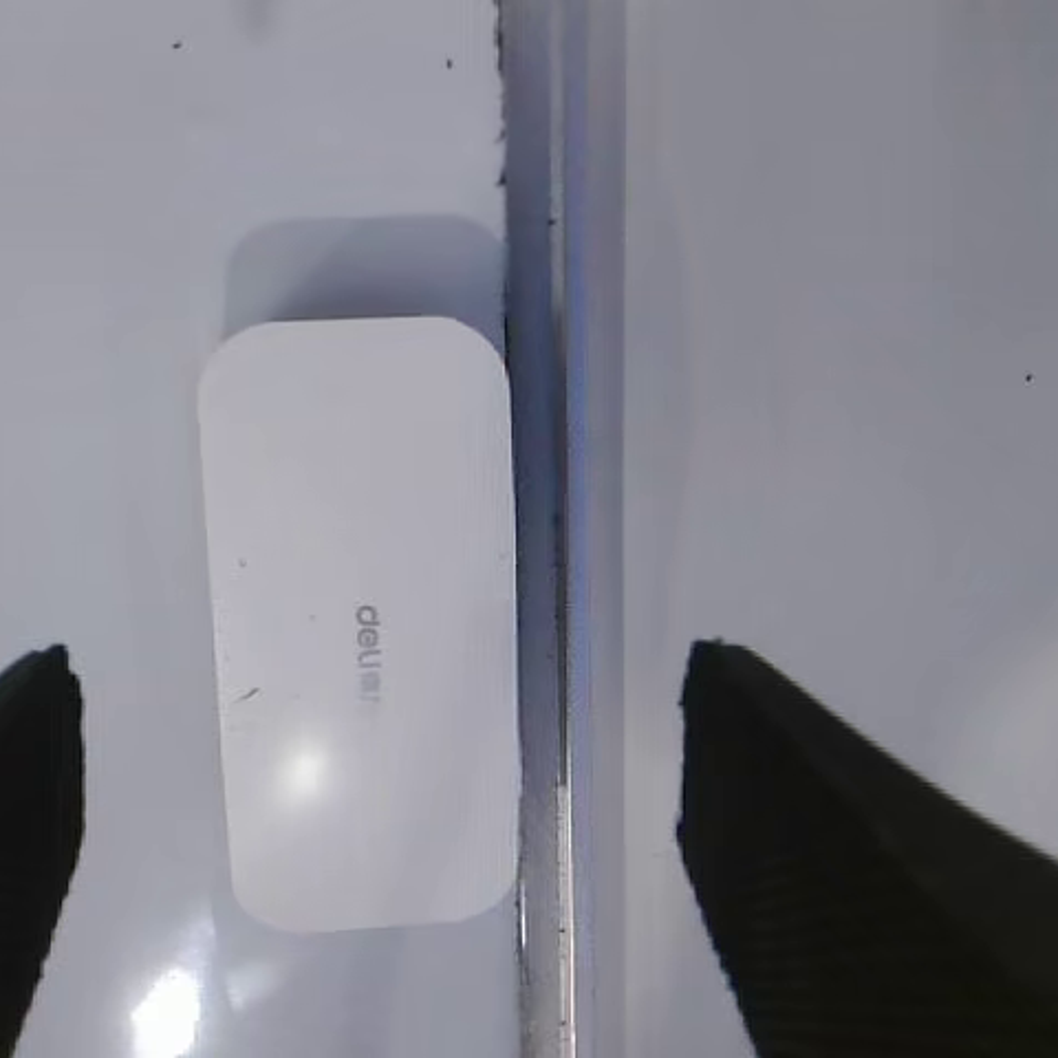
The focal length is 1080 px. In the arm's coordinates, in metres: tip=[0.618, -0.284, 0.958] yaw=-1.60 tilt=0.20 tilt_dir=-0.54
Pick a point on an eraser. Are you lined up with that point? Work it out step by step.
Eraser: at (360, 620)
Where the gripper would land: (317, 473)
Offset right in the image ≈ 0.009 m
Offset up in the image ≈ -0.034 m
Image right, in the arm's axes = (cos(yaw), sin(yaw)) = (cos(-1.60), sin(-1.60)) = (-0.029, -1.000)
Image up, in the arm's axes = (-sin(yaw), cos(yaw)) = (1.000, -0.029)
Move = offset right × image right + offset up × image up = 0.009 × (-0.029, -1.000) + (-0.034) × (1.000, -0.029) = (-0.034, -0.008) m
Goal = tip + move = (0.618, -0.284) + (-0.034, -0.008) = (0.584, -0.292) m
Length of the move = √((-0.034)² + (-0.008)²) = 0.035 m
Lined up (within 0.02 m)? 0.035 ≥ 0.02, so no
